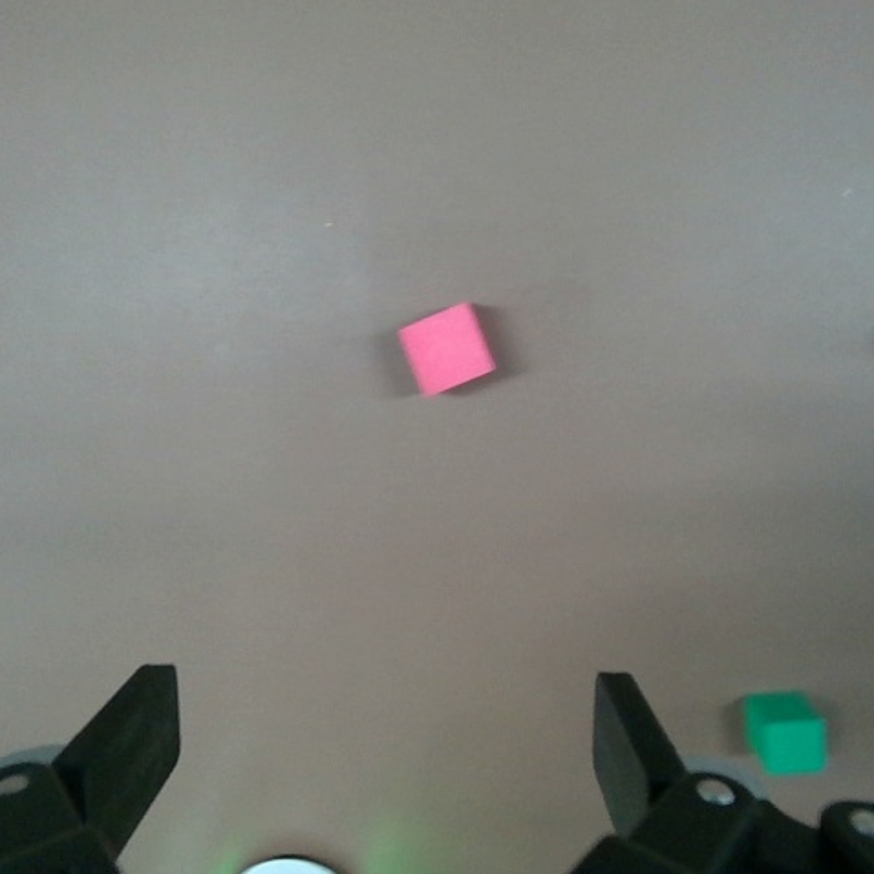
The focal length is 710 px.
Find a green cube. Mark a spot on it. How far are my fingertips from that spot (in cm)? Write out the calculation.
Where the fingertips would meet: at (387, 710), depth: about 16.4 cm
Green cube: at (785, 728), depth: about 60.9 cm
Ahead = object depth - fingertip depth = 60.9 - 16.4 = 44.5 cm
Right of the fingertips: about 31.6 cm
Down from the fingertips: about 18.5 cm
Distance = sqrt(ahead^2 + right^2 + down^2) = sqrt(44.5^2 + 31.6^2 + 18.5^2) = 57.6 cm
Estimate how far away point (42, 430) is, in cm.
68.1
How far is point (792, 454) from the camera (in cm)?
61.5
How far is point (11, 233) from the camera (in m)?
0.649
